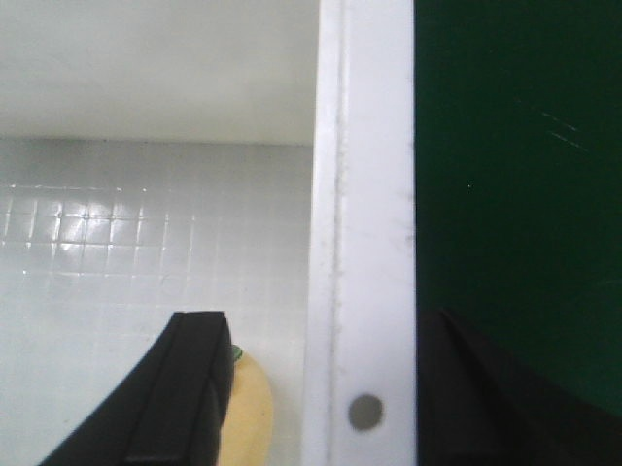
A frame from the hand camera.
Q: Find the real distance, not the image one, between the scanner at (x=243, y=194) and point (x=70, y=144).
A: Scanner not visible.
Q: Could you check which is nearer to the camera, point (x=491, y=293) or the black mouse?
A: No black mouse in view.
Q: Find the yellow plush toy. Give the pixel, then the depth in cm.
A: (x=251, y=402), 24.5 centimetres
